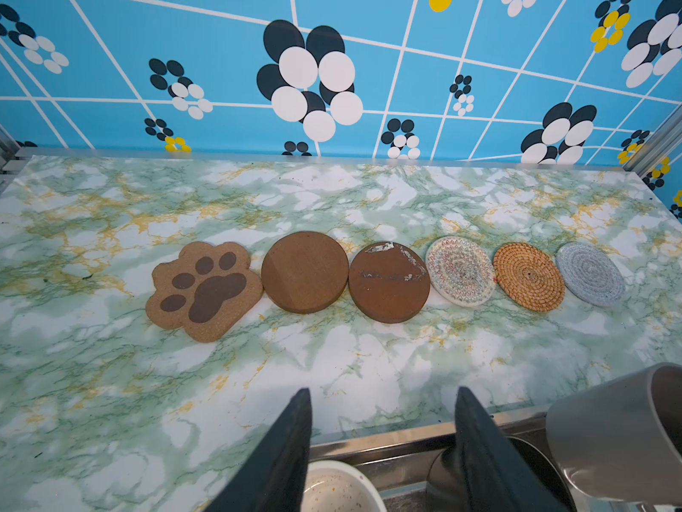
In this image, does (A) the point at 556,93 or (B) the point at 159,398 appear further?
(A) the point at 556,93

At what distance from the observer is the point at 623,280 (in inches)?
15.07

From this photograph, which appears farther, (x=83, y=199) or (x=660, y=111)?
(x=660, y=111)

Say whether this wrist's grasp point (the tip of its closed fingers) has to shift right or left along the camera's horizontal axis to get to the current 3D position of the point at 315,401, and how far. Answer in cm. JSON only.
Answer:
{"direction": "left", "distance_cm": 3.7}

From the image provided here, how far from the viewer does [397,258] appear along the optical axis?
390mm

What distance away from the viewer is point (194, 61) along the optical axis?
42.4cm

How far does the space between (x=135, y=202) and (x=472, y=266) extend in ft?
1.58

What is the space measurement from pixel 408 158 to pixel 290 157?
22.8 cm

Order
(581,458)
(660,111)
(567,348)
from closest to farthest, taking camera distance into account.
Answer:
(581,458) → (567,348) → (660,111)

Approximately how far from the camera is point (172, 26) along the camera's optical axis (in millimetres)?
391

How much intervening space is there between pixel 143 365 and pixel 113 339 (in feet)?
0.15

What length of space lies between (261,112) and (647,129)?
2.563 feet

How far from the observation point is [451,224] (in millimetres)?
441

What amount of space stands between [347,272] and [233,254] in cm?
14.9

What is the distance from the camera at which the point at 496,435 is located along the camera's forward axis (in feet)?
0.23

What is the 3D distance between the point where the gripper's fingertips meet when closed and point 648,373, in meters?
0.23

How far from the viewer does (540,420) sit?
0.29 m

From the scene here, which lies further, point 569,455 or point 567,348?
point 567,348

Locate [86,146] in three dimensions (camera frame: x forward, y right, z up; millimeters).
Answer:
(524, -409, 169)

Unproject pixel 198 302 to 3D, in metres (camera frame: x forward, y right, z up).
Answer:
(0.358, -0.158, -0.048)

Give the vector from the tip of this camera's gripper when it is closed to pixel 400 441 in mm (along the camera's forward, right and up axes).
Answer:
(186, 46, -122)

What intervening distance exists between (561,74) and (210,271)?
62.1 cm

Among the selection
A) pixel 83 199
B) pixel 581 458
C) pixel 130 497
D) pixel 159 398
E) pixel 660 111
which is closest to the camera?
pixel 581 458

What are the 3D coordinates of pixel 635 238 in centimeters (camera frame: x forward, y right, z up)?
(43.8, 52.6, 2.8)

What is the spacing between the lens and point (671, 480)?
0.538ft

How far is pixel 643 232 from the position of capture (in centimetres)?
44.5

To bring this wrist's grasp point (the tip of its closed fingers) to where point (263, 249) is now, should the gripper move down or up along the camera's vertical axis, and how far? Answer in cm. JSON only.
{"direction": "up", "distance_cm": 5.5}
